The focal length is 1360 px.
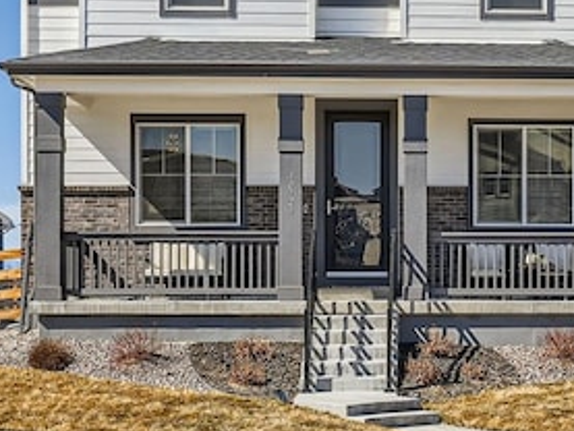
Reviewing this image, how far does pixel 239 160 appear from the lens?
71.1 ft

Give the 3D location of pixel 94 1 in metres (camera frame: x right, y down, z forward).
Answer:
(-3.07, -3.43, 21.75)

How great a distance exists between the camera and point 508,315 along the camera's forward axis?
19.6 m

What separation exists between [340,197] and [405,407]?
5.31 m

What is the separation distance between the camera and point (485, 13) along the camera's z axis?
859 inches

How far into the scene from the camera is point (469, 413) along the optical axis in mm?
17084

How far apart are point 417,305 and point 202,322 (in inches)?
122

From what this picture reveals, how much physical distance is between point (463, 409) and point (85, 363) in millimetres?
5247

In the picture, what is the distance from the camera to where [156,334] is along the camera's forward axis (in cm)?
1945

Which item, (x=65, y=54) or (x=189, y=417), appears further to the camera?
(x=65, y=54)

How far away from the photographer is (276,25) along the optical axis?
21898 millimetres

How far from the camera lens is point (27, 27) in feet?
72.8

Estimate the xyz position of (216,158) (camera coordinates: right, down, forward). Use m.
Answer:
(-1.12, -0.91, 21.69)

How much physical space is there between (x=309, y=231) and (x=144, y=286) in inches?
120

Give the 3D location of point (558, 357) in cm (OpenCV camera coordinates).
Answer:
(383, 200, 1911)

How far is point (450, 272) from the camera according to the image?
19896 mm

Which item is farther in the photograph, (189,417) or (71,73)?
(71,73)

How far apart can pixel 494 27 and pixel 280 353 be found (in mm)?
6568

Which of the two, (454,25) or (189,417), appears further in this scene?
(454,25)

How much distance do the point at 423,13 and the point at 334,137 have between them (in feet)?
8.13

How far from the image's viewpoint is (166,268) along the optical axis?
21.1 meters
